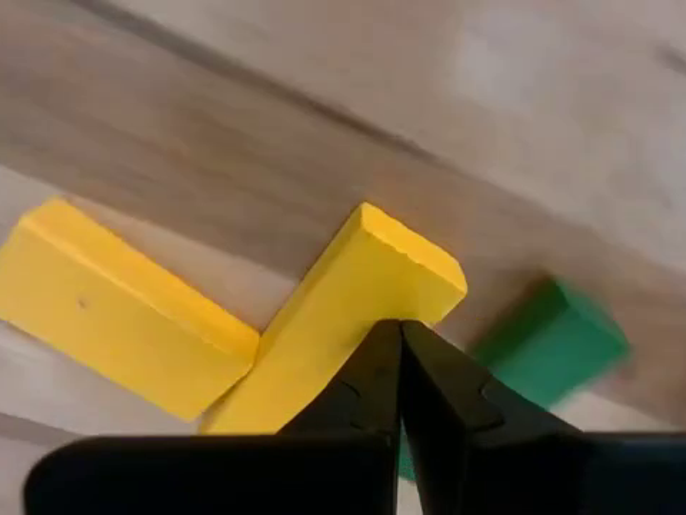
With image x growing to the right, if the target is the small yellow block at (69, 283) and the gripper is at the green block at (555, 344), is the error (target x minus gripper x) positive or negative?
(A) negative
(B) positive
(A)
If a finger tracing straight across the picture must touch the green block at (555, 344) before the small yellow block at (69, 283), does it start from the left or right?
(A) left
(B) right
(B)
